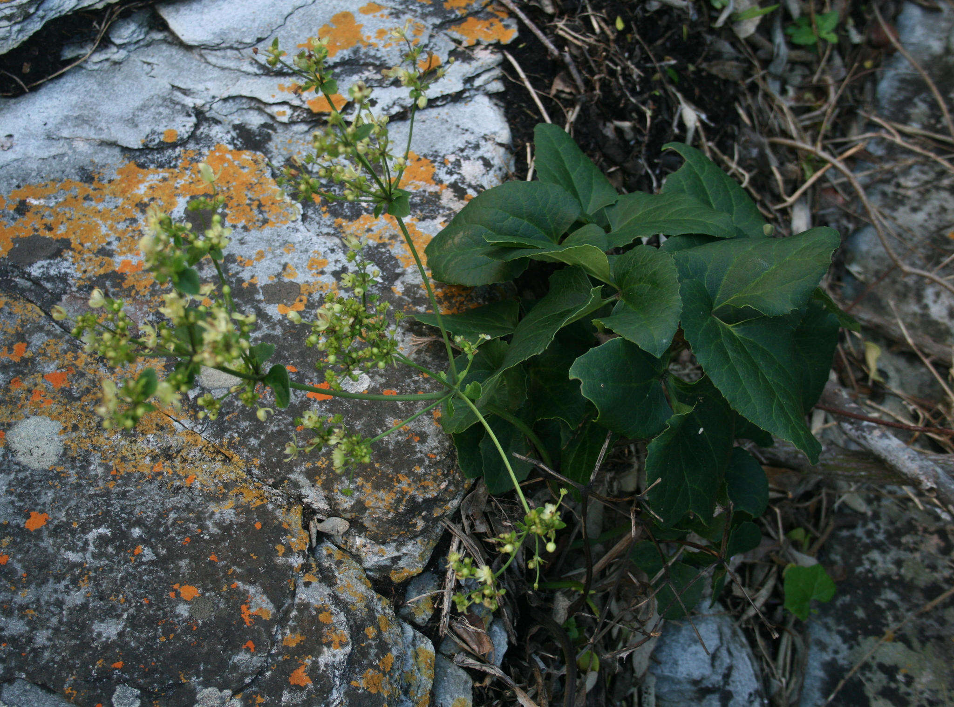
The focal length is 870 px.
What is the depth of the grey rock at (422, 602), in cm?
41.9
